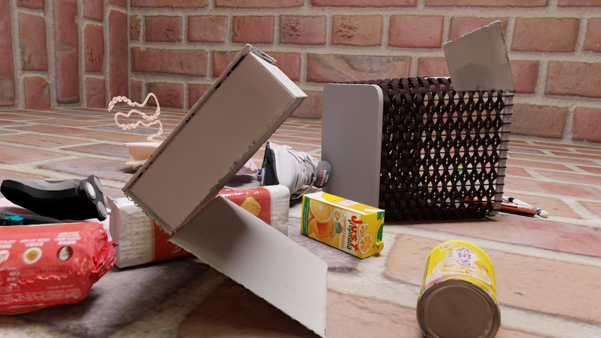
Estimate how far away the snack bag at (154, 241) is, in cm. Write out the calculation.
Endpoints: (110, 233), (288, 219)
True span ~ 22.2 cm
Span in pixels = sqrt((288 - 110)**2 + (233 - 219)**2) = 179 px
Focal length ~ 430 px
Depth = focal length * true span / span in pixels = 430 * 22.2 / 179 = 53.3 cm
